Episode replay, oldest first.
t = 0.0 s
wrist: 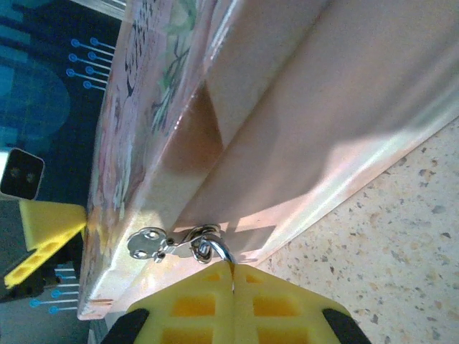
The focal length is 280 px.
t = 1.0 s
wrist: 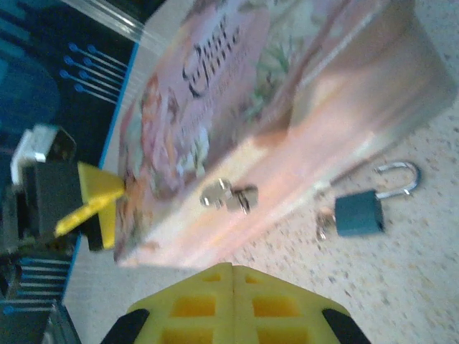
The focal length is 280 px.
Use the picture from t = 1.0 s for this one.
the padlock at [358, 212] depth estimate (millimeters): 159
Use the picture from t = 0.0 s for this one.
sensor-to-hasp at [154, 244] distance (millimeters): 105
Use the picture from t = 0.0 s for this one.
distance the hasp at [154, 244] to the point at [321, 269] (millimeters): 75
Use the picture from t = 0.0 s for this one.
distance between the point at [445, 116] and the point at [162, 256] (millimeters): 113
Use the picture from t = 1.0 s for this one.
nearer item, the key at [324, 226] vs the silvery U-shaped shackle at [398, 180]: silvery U-shaped shackle
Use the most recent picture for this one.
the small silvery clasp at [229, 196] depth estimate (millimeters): 164
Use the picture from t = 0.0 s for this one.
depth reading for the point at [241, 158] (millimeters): 78
